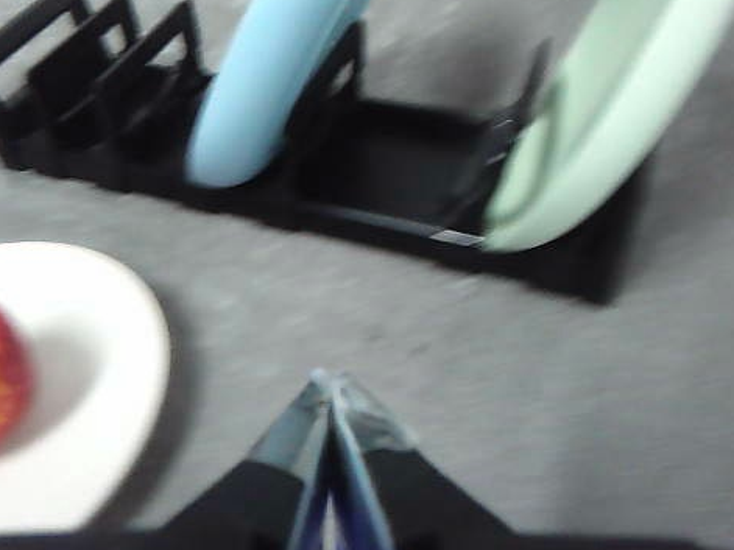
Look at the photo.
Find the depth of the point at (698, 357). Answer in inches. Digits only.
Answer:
13.3
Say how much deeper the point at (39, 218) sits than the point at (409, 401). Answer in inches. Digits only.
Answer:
4.0
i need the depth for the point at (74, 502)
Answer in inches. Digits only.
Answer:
11.8
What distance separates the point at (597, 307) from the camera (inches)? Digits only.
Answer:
14.2
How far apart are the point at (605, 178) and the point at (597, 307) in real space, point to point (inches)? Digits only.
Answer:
4.3
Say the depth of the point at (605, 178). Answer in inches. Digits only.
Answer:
10.5
